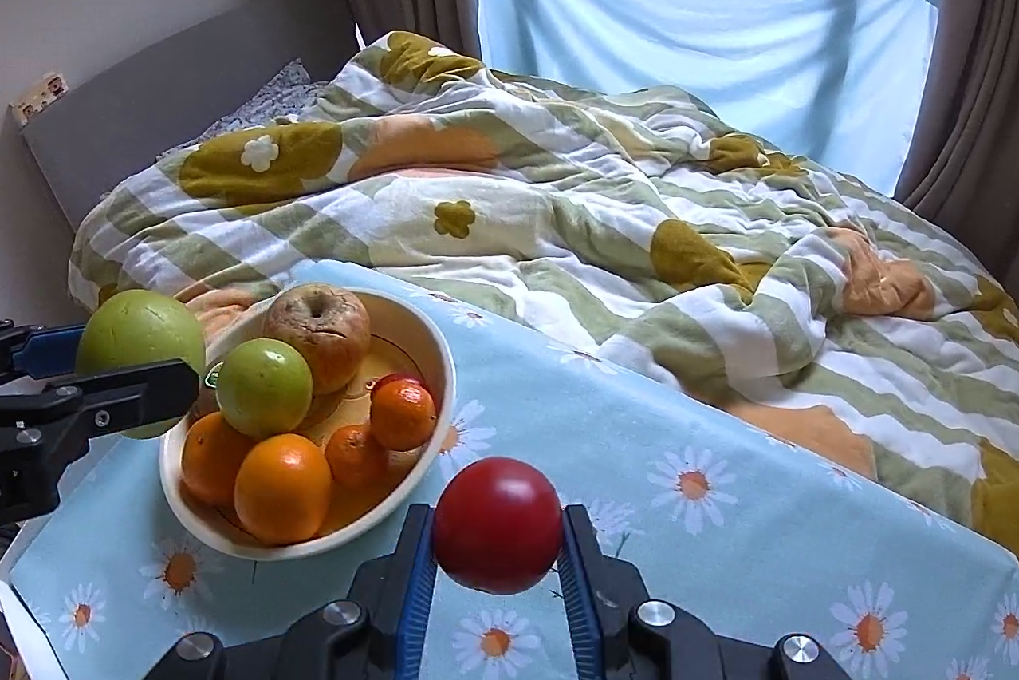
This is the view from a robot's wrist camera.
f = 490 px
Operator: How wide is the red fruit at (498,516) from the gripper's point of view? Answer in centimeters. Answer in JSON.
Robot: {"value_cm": 3.0}
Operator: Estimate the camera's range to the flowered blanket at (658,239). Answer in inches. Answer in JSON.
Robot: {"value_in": 24.6}
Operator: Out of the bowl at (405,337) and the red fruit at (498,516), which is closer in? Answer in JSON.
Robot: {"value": "red fruit"}
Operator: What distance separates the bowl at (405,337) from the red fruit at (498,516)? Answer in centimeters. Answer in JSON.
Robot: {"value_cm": 23.6}
